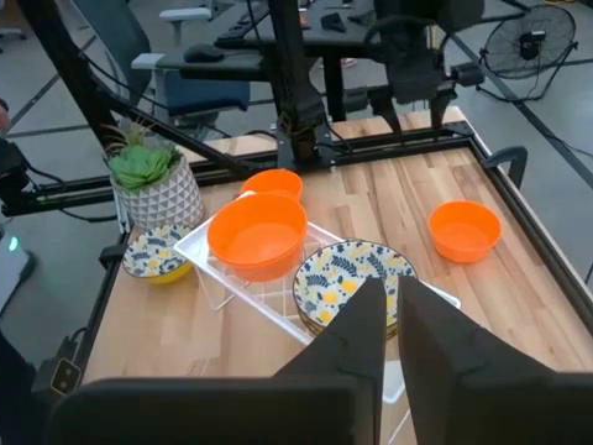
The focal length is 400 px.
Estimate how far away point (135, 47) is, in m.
1.60
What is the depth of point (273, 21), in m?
0.67
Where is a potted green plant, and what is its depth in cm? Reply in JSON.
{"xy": [157, 192], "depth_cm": 68.1}
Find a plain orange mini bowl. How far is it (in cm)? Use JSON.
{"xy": [465, 230], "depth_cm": 71.5}
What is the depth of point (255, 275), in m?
0.46
